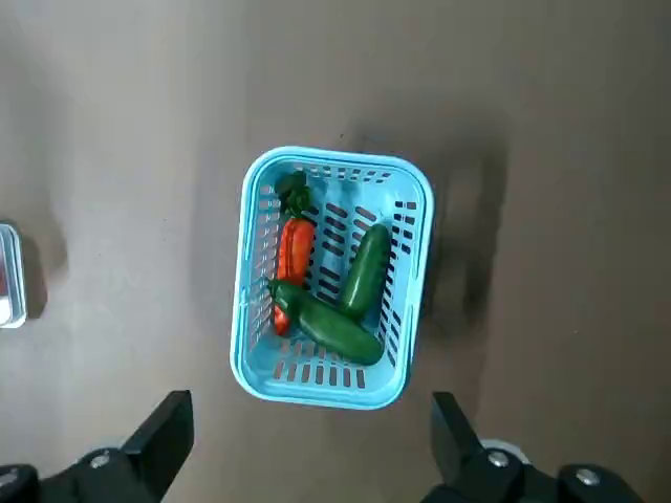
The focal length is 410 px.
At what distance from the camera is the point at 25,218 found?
1.878 feet

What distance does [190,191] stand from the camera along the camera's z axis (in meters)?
0.568

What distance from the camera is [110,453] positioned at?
0.101 m

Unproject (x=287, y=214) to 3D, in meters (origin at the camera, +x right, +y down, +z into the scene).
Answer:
(-0.067, -0.053, 0.555)

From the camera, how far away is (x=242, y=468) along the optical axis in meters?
0.627

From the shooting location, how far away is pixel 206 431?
0.618m

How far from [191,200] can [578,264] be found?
0.561 meters

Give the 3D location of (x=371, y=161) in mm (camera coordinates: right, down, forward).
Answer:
(35, -93, 414)

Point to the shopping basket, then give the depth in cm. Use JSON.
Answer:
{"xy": [252, 262], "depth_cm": 44.3}

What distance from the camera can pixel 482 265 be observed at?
583 mm

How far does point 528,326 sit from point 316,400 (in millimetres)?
348

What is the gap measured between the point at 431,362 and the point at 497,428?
0.150m

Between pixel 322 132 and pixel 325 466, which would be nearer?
pixel 322 132

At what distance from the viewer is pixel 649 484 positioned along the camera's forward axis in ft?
2.070

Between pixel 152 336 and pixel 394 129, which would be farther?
pixel 152 336

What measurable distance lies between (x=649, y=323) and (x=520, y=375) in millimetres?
204

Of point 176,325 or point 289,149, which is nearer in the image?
point 289,149

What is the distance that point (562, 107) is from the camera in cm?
55.3
